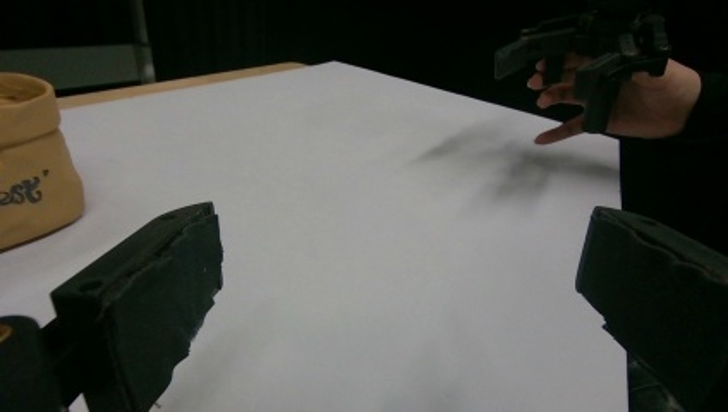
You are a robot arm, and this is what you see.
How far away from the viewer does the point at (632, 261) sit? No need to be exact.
Roughly 8 centimeters
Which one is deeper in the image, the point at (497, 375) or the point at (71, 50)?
The point at (71, 50)
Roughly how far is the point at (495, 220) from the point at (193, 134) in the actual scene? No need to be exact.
Roughly 29 centimeters
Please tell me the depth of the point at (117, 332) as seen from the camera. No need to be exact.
Roughly 6 centimeters
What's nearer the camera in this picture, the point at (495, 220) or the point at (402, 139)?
The point at (495, 220)
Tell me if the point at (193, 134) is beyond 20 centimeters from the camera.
Yes
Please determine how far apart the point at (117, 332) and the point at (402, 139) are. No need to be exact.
Roughly 38 centimeters
